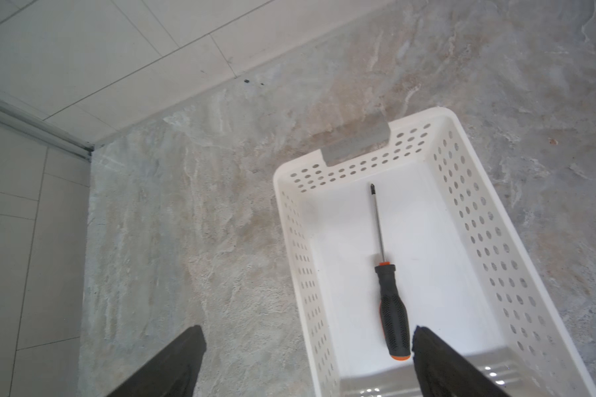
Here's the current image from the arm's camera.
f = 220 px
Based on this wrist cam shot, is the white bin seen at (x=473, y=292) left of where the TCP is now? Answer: No.
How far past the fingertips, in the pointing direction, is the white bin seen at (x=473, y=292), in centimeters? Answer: 12cm.
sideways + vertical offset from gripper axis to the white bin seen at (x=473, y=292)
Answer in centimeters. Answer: 19cm right, 12cm down.
